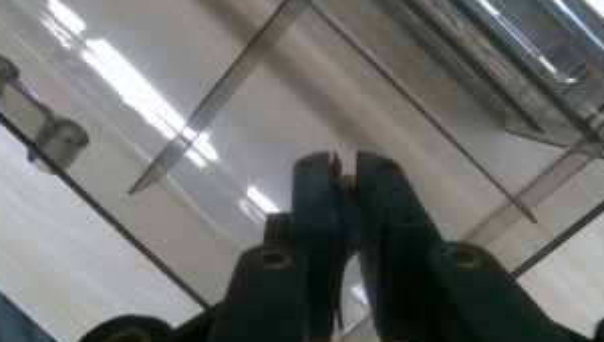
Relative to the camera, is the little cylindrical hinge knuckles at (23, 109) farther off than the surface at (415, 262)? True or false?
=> true
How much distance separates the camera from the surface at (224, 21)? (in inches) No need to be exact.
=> roughly 7in
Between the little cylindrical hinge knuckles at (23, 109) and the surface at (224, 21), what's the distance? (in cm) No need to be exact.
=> roughly 9cm
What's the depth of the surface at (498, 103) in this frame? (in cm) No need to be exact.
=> roughly 17cm
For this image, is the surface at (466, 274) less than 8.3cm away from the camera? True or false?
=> true
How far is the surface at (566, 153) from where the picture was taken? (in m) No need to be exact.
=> roughly 0.11m
